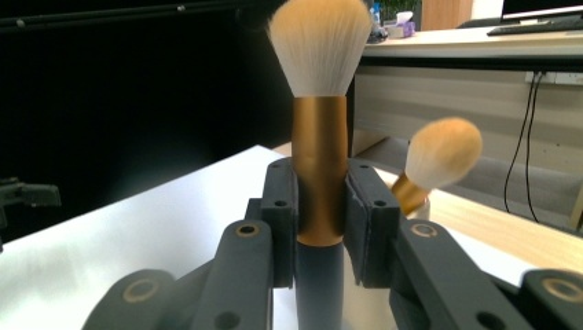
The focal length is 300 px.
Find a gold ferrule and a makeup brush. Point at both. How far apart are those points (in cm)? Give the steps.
Gold ferrule: at (321, 131), depth ~ 8.1 cm
Makeup brush: at (444, 153), depth ~ 19.3 cm
Offset in the image plane ~ 9.2 cm
Depth offset = 19.3 - 8.1 = 11.2 cm
Straight-line distance = sqrt(offset in the image plane**2 + depth offset**2) = sqrt(9.2**2 + 11.2**2) = 14.5 cm
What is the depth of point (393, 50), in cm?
122.2
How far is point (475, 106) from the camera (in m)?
1.271
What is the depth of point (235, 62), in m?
1.371
